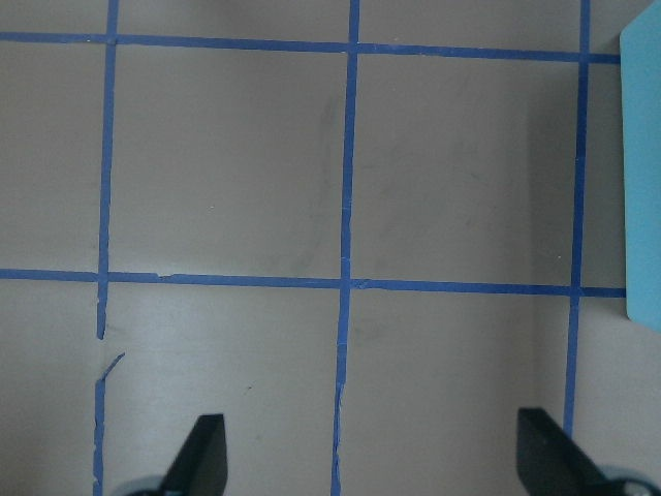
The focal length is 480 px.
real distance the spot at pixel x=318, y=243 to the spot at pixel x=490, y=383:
22.9 centimetres
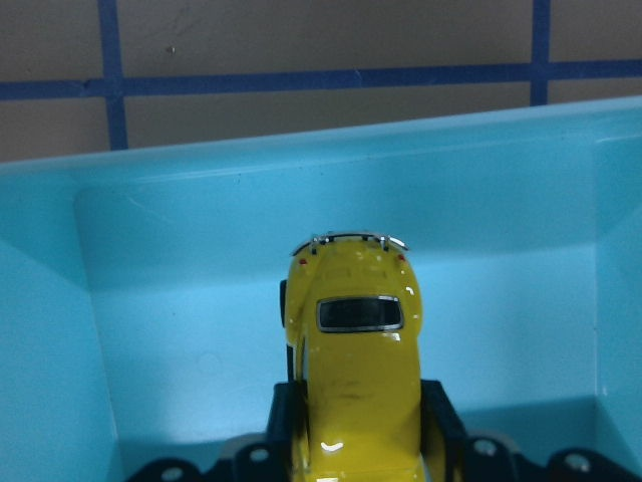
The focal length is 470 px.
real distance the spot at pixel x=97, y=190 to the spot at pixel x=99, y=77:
6.2 centimetres
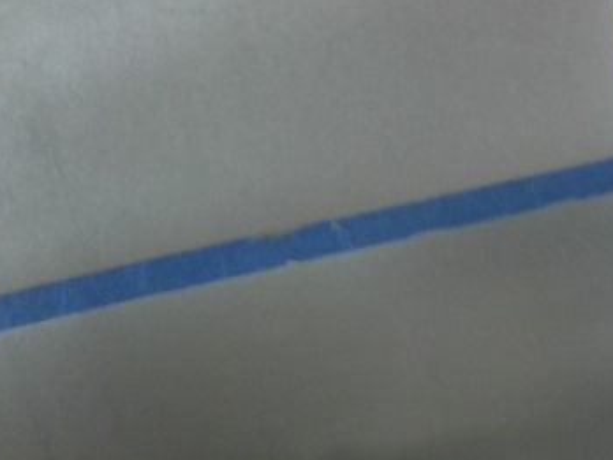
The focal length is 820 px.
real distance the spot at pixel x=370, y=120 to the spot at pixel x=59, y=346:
10.8 centimetres
